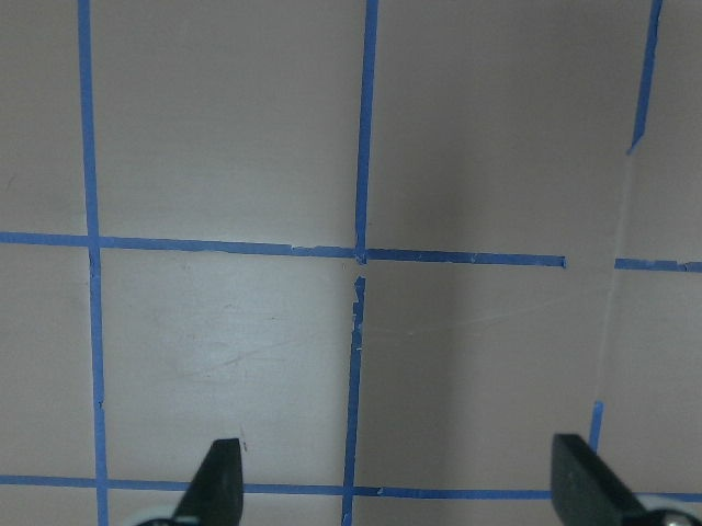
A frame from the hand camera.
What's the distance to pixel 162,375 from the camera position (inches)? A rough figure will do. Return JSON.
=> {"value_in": 19}
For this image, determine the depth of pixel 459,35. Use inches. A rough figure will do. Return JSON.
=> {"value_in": 17}
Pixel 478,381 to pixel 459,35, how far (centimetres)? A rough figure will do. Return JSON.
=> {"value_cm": 32}
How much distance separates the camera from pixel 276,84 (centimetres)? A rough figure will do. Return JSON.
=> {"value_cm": 44}
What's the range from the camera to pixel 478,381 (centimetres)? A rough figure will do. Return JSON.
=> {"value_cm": 49}
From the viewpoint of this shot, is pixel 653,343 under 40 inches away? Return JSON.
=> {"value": true}
